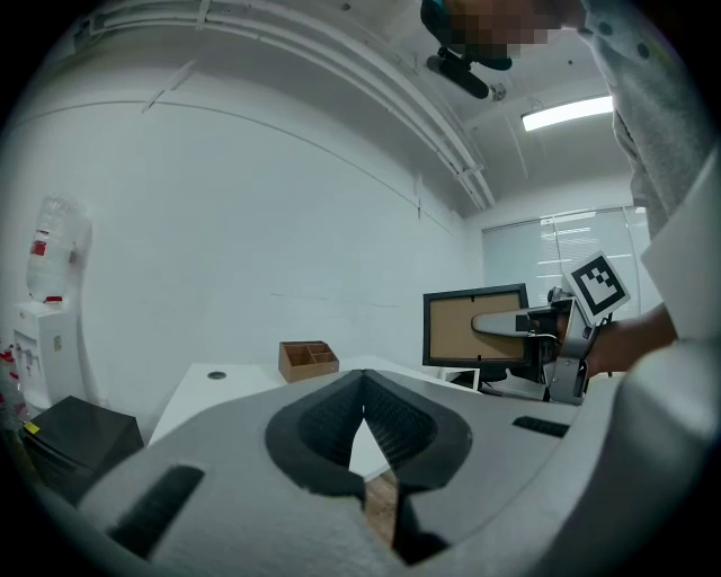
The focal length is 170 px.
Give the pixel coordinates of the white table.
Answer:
(213, 389)

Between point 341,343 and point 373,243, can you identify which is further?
point 373,243

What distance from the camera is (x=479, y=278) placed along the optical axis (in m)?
2.383

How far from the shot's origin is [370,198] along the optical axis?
1321mm

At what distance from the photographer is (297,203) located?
95.6cm

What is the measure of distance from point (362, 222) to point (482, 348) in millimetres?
1209

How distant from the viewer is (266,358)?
802 millimetres

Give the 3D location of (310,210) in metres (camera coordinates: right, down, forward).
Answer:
(-0.317, -0.483, 1.005)

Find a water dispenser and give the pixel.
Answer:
[44,338]

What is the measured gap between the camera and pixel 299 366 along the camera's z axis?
52.3 cm

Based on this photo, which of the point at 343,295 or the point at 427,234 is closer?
the point at 343,295

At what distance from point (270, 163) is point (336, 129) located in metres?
0.770

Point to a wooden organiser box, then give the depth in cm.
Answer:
(306, 358), 63.0 cm

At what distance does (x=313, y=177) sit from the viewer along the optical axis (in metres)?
1.024

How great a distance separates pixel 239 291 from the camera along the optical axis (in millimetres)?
750

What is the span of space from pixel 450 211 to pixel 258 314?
9.389ft

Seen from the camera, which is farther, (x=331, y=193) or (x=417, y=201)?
(x=417, y=201)

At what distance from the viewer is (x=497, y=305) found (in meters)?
0.190

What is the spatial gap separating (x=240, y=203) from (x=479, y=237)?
3157 mm

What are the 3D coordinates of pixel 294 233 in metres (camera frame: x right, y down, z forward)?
(-0.385, -0.307, 0.939)
